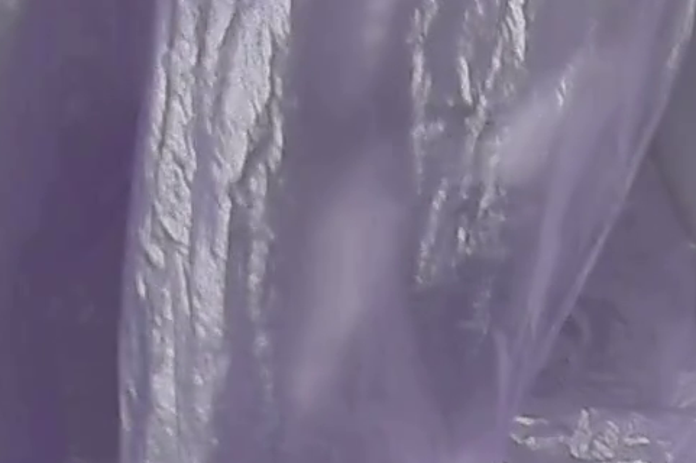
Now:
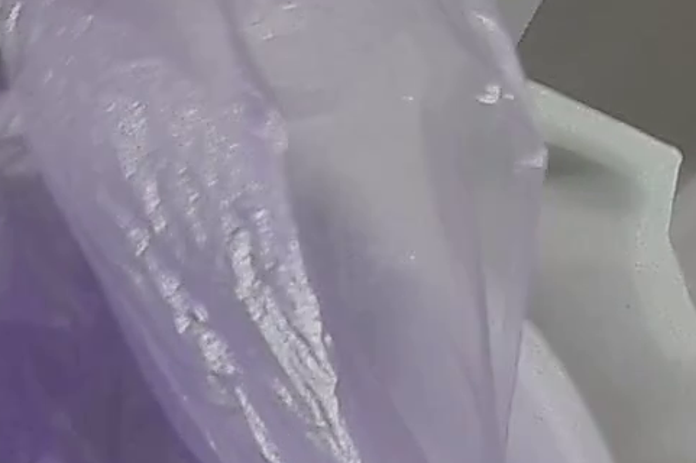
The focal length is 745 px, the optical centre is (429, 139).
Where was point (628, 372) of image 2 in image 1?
out of view
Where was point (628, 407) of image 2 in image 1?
out of view
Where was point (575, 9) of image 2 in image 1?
out of view
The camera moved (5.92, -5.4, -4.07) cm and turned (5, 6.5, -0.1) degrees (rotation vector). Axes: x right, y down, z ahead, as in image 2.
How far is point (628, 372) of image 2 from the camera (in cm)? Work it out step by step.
In image 1: out of view, so can't triangulate
Depth ≈ 44.9 cm
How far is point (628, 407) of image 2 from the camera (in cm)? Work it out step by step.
In image 1: out of view, so can't triangulate
Depth ≈ 43.5 cm
